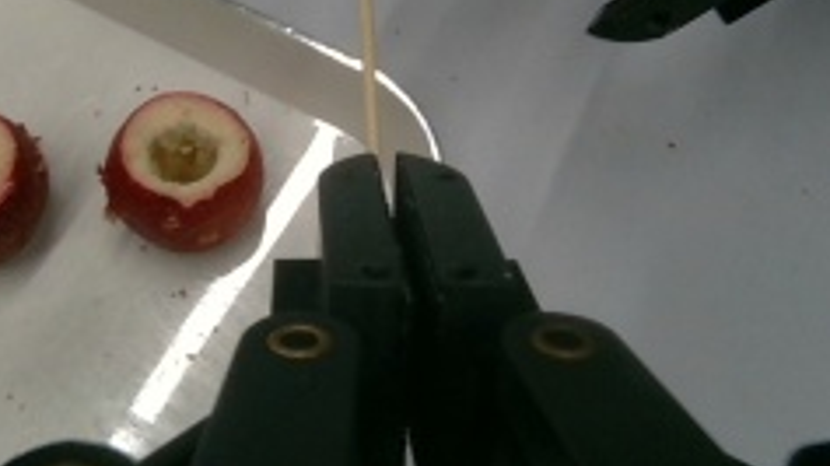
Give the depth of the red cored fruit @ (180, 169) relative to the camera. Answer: 5.8 inches
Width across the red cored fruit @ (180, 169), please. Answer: 1.2 inches
